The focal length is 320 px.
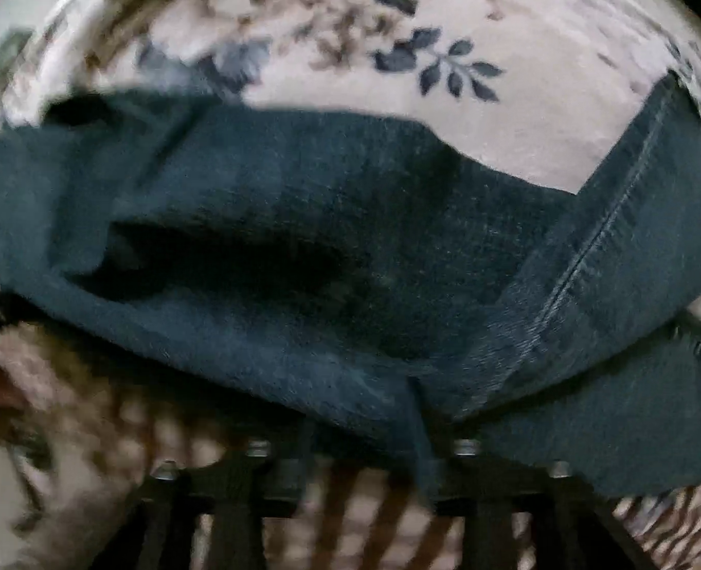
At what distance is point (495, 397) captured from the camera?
8.8cm

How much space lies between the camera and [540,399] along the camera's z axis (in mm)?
94

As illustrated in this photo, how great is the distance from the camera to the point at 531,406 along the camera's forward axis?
0.309ft

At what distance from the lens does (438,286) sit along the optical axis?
98mm

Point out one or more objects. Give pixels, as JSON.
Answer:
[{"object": "seamed leg", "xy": [621, 225]}, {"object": "pants", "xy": [312, 245]}]

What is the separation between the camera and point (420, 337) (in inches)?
3.82

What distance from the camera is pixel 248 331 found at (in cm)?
9.5

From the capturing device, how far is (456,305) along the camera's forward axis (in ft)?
0.319
